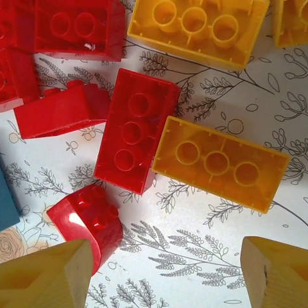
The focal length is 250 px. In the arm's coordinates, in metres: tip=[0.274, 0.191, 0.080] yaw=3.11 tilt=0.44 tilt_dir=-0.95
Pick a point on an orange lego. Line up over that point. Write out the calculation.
Orange lego: at (221, 164)
Spot straight below the gripper: (194, 200)
Error right in the image ≈ 0.017 m
Error up in the image ≈ 0.027 m
Image right, in the arm's axes = (cos(yaw), sin(yaw)) = (cos(3.11), sin(3.11)) = (-1.000, 0.032)
Image up, in the arm's axes = (-sin(yaw), cos(yaw)) = (-0.032, -1.000)
Move = error right · image right + error up · image up = 0.017 · (-1.000, 0.032) + 0.027 · (-0.032, -1.000) = (-0.018, -0.026) m
New position = tip + move = (0.274, 0.191) + (-0.018, -0.026) = (0.256, 0.165) m
Distance to move = √((-0.018)² + (-0.026)²) = 0.032 m
Lined up before moving (within 0.02 m)? 0.032 ≥ 0.02, so no
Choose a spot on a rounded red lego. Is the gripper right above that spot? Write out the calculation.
Rounded red lego: at (88, 221)
Spot straight below the gripper: (194, 200)
Error right in the image ≈ -0.058 m
Error up in the image ≈ -0.008 m
Image right, in the arm's axes = (cos(yaw), sin(yaw)) = (cos(3.11), sin(3.11)) = (-1.000, 0.032)
Image up, in the arm's axes = (-sin(yaw), cos(yaw)) = (-0.032, -1.000)
Move = error right · image right + error up · image up = -0.058 · (-1.000, 0.032) + (-0.008) · (-0.032, -1.000) = (0.058, 0.006) m
New position = tip + move = (0.274, 0.191) + (0.058, 0.006) = (0.332, 0.197) m
Distance to move = √(0.058² + 0.006²) = 0.058 m
Lined up (within 0.02 m)? 0.058 ≥ 0.02, so no
